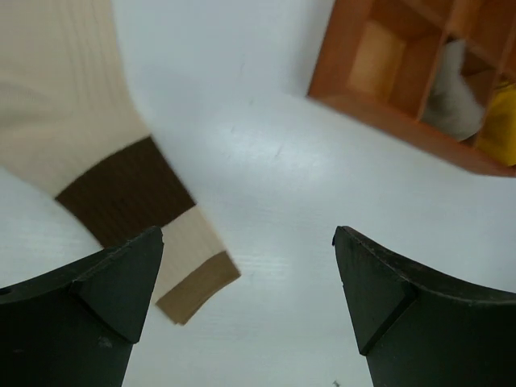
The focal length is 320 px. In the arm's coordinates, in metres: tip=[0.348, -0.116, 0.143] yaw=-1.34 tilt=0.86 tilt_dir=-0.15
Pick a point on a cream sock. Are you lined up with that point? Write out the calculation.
Cream sock: pixel (81, 137)
Going straight down, the gripper lands at: (193, 203)
Gap right in the picture ≈ -0.080 m
Gap up in the picture ≈ 0.052 m
Picture right, in the arm's axes = (cos(yaw), sin(yaw)) = (cos(-1.34), sin(-1.34)) = (0.229, -0.973)
Picture up, in the arm's axes = (-sin(yaw), cos(yaw)) = (0.973, 0.229)
Move = gap right · picture right + gap up · picture up = -0.080 · (0.229, -0.973) + 0.052 · (0.973, 0.229) = (0.032, 0.090) m
Target = tip + move = (0.348, -0.116) + (0.032, 0.090) = (0.380, -0.026) m
Distance to move = √(0.032² + 0.090²) = 0.096 m
Lined up (within 0.02 m)? 0.096 ≥ 0.02, so no
